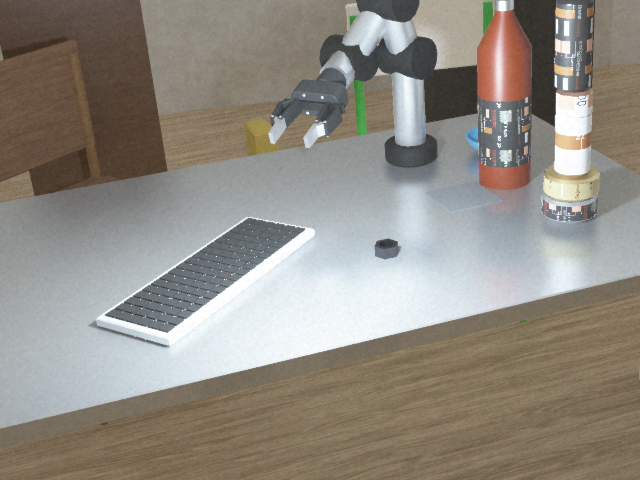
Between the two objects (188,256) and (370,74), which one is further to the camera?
(370,74)

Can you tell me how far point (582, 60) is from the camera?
1.415 metres

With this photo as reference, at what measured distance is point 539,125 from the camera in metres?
1.917

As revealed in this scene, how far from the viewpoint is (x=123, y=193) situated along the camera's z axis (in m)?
1.777

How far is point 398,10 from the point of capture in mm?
1623

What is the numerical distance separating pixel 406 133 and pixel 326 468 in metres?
0.877

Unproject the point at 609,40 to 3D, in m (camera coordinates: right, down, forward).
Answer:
(1.431, -0.986, 4.830)

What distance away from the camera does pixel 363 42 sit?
1684 mm

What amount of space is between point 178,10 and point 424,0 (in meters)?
2.118

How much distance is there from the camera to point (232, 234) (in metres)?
1.537

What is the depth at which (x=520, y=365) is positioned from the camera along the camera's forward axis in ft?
8.399

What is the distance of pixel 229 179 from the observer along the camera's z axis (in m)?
1.796

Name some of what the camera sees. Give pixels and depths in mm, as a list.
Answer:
- nut (386, 248): 1447 mm
- bottle (504, 102): 1581 mm

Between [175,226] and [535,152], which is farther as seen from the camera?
[535,152]

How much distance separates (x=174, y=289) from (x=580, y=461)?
1.211 meters

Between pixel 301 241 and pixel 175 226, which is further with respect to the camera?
pixel 175 226

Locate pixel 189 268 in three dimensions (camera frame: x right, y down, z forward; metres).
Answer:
(-0.193, 0.042, 1.442)

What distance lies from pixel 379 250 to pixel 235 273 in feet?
0.711
